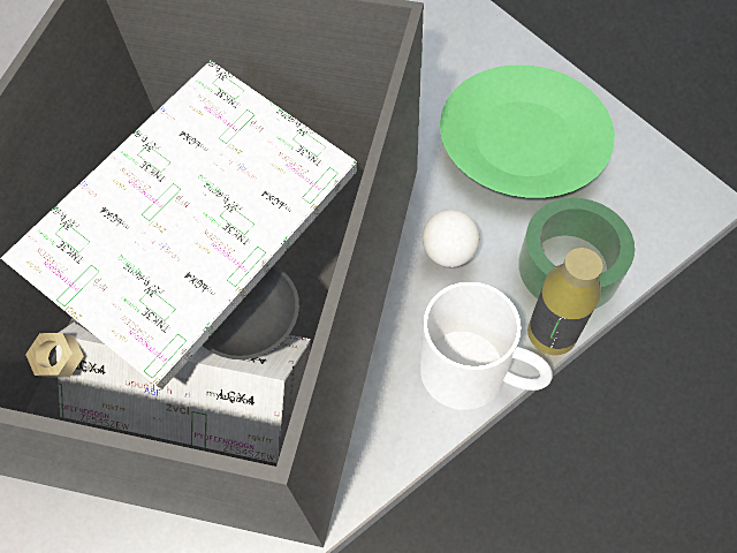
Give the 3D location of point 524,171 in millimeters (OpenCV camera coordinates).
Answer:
(171, -115, 753)

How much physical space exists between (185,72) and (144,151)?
179 millimetres

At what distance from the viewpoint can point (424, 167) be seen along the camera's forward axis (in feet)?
2.51

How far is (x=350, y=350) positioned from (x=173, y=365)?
0.418 feet

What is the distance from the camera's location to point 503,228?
2.366 feet

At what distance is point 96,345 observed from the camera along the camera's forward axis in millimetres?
553

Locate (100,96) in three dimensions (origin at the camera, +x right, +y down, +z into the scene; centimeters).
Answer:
(-25.1, -16.9, 66.3)

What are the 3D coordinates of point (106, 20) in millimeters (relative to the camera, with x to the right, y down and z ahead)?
(-241, -236, 650)

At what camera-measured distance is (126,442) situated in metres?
0.40

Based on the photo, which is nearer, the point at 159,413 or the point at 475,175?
the point at 159,413

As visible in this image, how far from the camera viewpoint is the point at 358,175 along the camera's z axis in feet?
2.49

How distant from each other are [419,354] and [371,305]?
0.298 ft

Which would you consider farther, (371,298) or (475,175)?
(475,175)

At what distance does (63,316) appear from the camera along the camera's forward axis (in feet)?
2.20

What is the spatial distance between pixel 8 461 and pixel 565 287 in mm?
451

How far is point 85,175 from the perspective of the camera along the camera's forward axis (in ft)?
2.18

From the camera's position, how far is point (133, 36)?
676mm

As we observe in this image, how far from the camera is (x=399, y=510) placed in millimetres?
1181

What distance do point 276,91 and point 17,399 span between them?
37.0cm

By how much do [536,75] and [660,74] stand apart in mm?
1035
